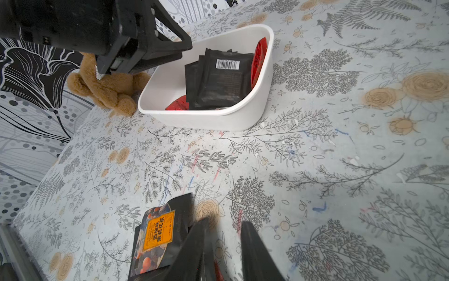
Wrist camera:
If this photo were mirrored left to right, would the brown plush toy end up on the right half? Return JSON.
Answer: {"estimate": "yes"}
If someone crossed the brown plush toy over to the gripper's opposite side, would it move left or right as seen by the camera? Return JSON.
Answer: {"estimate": "right"}
